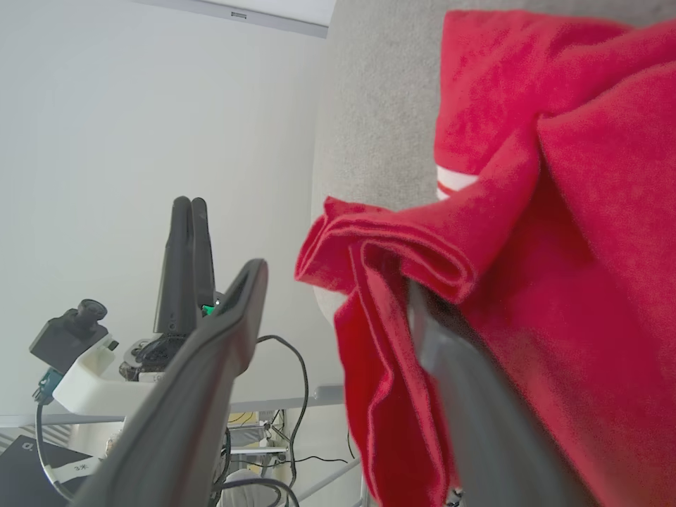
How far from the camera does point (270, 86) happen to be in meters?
0.695

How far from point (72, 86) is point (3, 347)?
50.1 cm

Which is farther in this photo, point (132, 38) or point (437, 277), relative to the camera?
point (132, 38)

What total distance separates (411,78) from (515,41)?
0.382 ft

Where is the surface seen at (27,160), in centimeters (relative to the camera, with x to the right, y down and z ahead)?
(-55.5, -16.7, 58.4)

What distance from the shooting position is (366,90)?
0.286 meters

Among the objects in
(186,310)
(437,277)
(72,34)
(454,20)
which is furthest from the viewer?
(72,34)

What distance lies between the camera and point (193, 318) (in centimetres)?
21.4

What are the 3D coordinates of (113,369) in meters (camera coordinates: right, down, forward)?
(-0.156, 0.081, 0.233)

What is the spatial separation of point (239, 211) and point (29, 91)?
416mm

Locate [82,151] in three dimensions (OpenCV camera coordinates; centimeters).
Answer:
(-47.3, -18.9, 61.2)

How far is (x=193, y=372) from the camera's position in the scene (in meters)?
0.068

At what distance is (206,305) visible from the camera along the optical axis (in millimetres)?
223

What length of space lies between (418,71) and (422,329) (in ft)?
0.596

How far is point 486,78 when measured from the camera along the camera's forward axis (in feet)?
0.388

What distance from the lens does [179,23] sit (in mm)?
633

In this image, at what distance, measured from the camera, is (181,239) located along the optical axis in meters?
0.227

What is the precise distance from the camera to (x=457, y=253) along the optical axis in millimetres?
75

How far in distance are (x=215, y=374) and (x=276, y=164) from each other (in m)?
0.686

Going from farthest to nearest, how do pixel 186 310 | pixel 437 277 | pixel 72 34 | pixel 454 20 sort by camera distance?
pixel 72 34 → pixel 186 310 → pixel 454 20 → pixel 437 277

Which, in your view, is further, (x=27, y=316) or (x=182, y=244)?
(x=27, y=316)

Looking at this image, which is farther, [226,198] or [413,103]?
[226,198]
